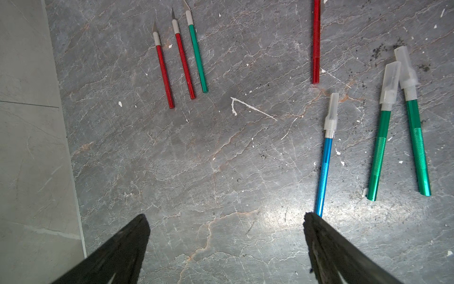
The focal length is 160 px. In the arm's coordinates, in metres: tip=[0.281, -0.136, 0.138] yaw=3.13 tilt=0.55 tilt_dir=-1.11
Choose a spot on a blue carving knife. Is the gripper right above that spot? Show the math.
Blue carving knife: at (324, 166)
Going straight down, the gripper lands at: (251, 176)
Error right in the picture ≈ 0.087 m
Error up in the picture ≈ 0.017 m
Picture right, in the arm's axes = (cos(yaw), sin(yaw)) = (cos(3.13), sin(3.13)) = (-1.000, 0.012)
Picture up, in the arm's axes = (-sin(yaw), cos(yaw)) = (-0.012, -1.000)
Move = error right × picture right + error up × picture up = 0.087 × (-1.000, 0.012) + 0.017 × (-0.012, -1.000) = (-0.087, -0.016) m
Target = tip + move = (0.281, -0.136) + (-0.087, -0.016) = (0.194, -0.152) m
Length of the move = √((-0.087)² + (-0.016)²) = 0.088 m
Lined up (within 0.02 m)? 0.088 ≥ 0.02, so no
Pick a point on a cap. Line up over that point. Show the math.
Cap: at (331, 111)
Going straight down, the gripper lands at: (251, 176)
Error right in the picture ≈ 0.094 m
Error up in the picture ≈ 0.077 m
Picture right, in the arm's axes = (cos(yaw), sin(yaw)) = (cos(3.13), sin(3.13)) = (-1.000, 0.012)
Picture up, in the arm's axes = (-sin(yaw), cos(yaw)) = (-0.012, -1.000)
Move = error right × picture right + error up × picture up = 0.094 × (-1.000, 0.012) + 0.077 × (-0.012, -1.000) = (-0.095, -0.076) m
Target = tip + move = (0.281, -0.136) + (-0.095, -0.076) = (0.186, -0.212) m
Length of the move = √((-0.095)² + (-0.076)²) = 0.122 m
Already lined up (within 0.02 m)? 0.122 ≥ 0.02, so no
